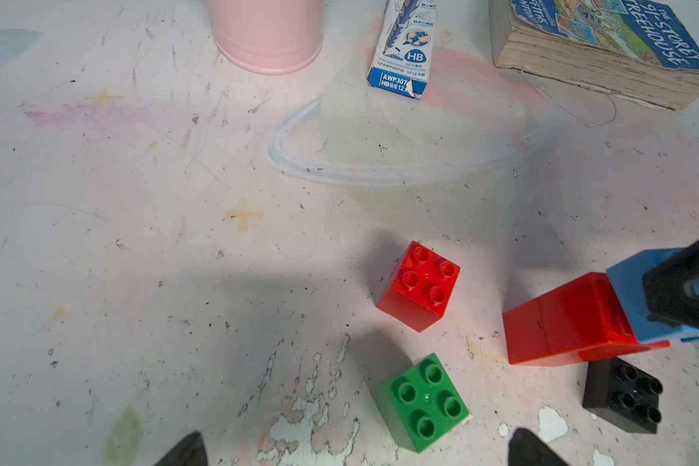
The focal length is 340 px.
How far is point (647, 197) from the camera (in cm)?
29.1
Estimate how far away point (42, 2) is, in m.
0.279
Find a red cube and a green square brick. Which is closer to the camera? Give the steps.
Red cube: pixel (423, 278), depth ≈ 18.9 cm
Green square brick: pixel (419, 403), depth ≈ 16.3 cm
Comparison: 16.3 < 18.9
Answer: green square brick
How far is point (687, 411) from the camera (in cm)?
22.4
